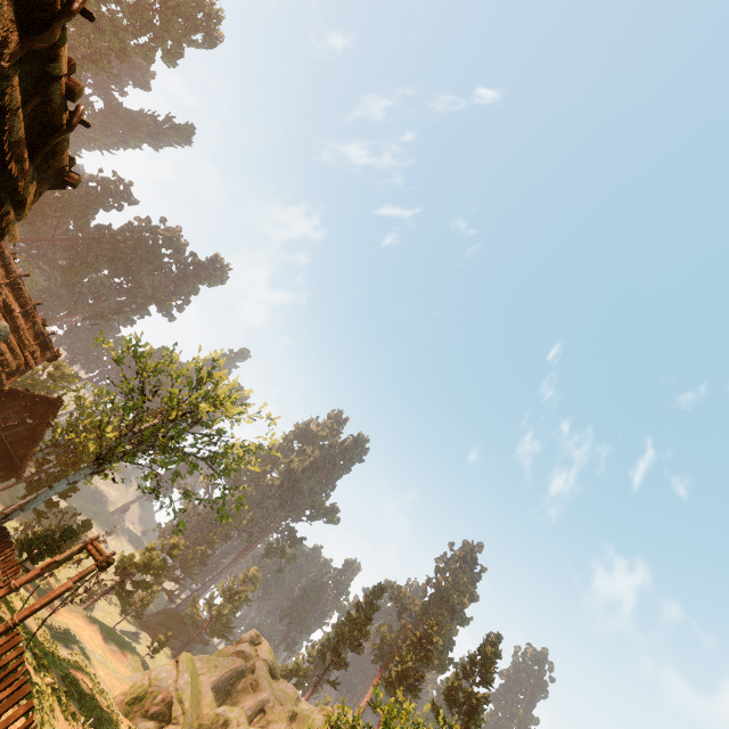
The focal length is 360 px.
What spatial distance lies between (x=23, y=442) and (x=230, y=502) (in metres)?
55.6

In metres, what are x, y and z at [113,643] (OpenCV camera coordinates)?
(-27.35, 30.32, 39.69)

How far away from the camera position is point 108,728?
800 inches

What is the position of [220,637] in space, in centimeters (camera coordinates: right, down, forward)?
(-2347, 4444, 5938)

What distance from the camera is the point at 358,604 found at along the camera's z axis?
166 ft

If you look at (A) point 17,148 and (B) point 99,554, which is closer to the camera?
(A) point 17,148

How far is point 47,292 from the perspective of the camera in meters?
75.8

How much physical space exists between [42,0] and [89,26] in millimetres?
68754

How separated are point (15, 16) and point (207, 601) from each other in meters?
76.5

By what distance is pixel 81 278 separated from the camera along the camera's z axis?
7088 cm

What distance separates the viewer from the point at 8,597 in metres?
23.8

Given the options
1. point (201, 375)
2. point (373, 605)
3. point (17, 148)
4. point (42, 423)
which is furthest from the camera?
point (373, 605)

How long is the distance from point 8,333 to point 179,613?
65.0 meters

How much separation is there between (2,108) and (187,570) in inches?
3080

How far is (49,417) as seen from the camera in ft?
99.7

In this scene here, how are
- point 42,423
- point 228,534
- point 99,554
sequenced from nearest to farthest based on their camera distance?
point 99,554 → point 42,423 → point 228,534

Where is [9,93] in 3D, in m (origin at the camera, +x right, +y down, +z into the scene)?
(-4.88, -3.72, 5.02)

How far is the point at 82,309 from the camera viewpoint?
242ft

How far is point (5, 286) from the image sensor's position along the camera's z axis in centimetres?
2025

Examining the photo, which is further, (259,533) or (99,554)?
(259,533)

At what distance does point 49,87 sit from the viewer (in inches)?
231

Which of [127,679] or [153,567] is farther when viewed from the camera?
[153,567]

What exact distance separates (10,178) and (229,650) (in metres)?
53.6
